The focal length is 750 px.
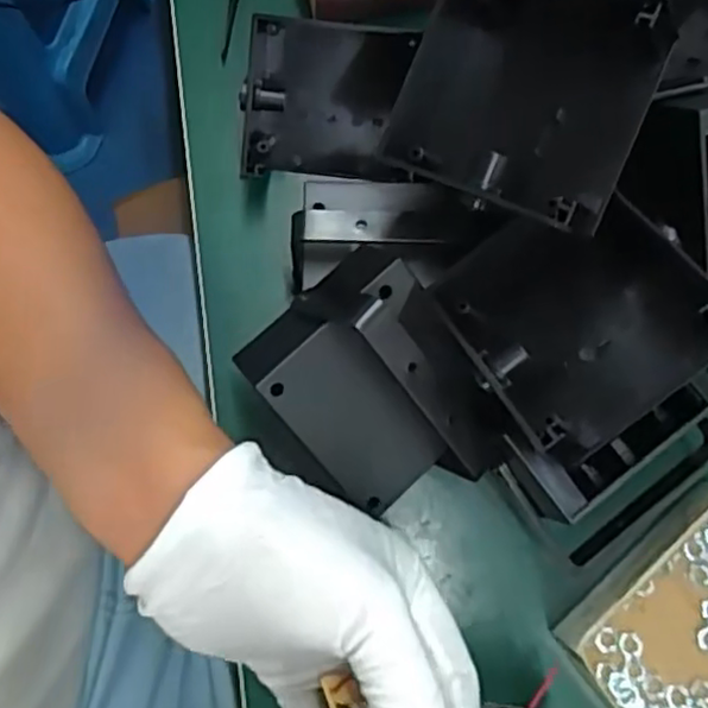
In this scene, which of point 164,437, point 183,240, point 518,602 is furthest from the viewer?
point 183,240

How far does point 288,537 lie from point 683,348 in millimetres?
165

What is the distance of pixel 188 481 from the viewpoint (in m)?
0.270

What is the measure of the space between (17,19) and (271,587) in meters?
0.823

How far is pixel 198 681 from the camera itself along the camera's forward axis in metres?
0.519

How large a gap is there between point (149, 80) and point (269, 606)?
1.034 meters

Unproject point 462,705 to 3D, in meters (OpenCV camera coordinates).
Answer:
(0.037, 0.117, 0.291)

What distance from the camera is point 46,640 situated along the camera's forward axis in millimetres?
357

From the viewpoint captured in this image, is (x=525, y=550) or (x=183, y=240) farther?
(x=183, y=240)

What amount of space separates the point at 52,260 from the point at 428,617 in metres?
0.211

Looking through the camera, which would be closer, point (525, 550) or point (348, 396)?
point (348, 396)

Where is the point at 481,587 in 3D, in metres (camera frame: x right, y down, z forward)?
(0.058, 0.103, 0.378)

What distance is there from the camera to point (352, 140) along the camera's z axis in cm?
41.4

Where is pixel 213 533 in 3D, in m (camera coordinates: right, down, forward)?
(-0.048, 0.058, 0.267)

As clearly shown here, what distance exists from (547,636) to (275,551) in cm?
16.9

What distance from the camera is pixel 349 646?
0.853 ft

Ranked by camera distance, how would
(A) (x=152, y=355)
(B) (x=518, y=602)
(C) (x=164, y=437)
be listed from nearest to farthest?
(C) (x=164, y=437), (A) (x=152, y=355), (B) (x=518, y=602)

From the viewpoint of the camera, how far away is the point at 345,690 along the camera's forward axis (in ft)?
1.040

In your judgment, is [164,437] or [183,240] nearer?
[164,437]

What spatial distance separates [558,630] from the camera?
1.216 feet

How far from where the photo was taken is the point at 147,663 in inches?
19.71

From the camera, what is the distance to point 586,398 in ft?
1.022

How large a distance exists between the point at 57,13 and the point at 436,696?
2.991 feet
